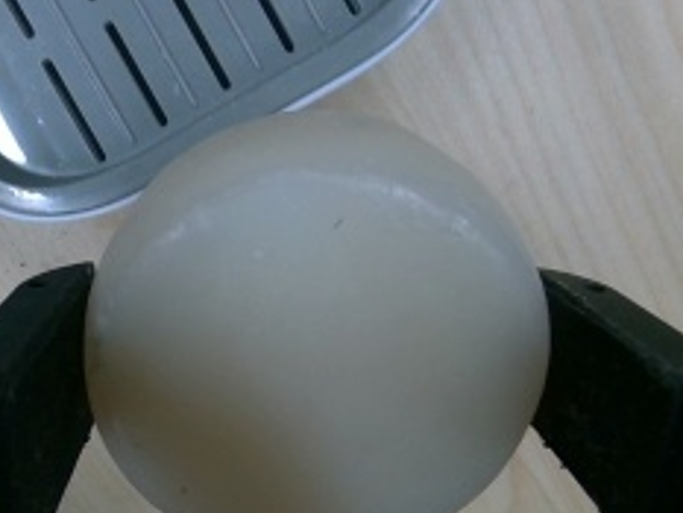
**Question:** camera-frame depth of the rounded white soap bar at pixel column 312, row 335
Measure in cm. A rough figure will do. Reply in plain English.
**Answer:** That's 8 cm.

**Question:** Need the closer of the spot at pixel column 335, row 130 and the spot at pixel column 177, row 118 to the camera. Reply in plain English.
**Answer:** The spot at pixel column 335, row 130 is in front.

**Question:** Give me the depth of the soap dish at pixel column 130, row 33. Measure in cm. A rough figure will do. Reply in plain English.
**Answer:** 16 cm from the camera.

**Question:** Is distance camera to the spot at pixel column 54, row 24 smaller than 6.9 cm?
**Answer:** No

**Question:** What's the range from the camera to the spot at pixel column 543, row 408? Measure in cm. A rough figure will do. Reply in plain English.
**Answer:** I'd say 10 cm.

